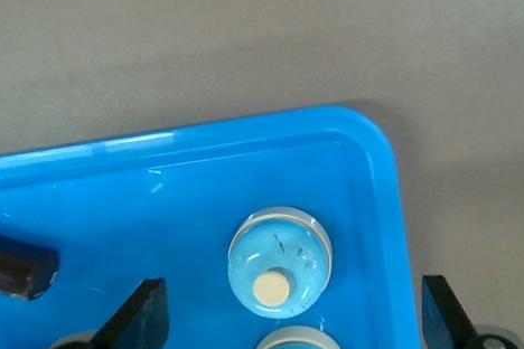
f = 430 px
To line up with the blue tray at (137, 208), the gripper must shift left.
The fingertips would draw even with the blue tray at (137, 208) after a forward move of 4.6 inches.
